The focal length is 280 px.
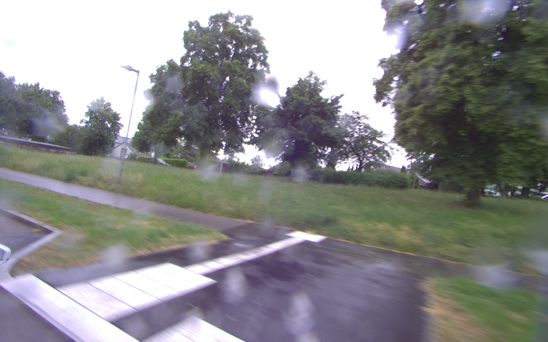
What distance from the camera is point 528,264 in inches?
257

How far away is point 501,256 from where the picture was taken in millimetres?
6816

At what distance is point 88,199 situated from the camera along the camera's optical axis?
9.39 m

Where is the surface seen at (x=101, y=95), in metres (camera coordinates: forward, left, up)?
(45.54, 28.05, 12.89)

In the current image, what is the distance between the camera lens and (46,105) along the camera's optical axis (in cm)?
3860

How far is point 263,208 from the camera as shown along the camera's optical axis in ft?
30.8

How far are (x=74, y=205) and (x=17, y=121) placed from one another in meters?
39.4

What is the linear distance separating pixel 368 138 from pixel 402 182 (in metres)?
4.56

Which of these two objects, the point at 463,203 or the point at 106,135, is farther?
the point at 106,135

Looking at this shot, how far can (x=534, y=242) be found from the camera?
7224 millimetres

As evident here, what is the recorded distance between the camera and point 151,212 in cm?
798

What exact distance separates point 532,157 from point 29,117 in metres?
48.7

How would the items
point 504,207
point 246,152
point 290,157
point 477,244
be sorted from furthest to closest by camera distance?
point 246,152 → point 290,157 → point 504,207 → point 477,244

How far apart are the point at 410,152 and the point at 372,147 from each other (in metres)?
11.5

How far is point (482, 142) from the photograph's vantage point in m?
12.7

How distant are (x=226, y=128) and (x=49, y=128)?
97.3ft

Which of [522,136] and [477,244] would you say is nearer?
[477,244]

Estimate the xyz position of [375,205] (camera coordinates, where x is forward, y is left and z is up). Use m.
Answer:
(12.18, -4.35, -1.11)

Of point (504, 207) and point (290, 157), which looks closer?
point (504, 207)

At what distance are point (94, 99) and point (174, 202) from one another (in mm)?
44066

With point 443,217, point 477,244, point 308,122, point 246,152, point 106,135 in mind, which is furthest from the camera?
point 106,135

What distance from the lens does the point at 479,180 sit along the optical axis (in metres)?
11.9

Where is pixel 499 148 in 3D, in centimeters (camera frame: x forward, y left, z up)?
(1220, -973, 125)
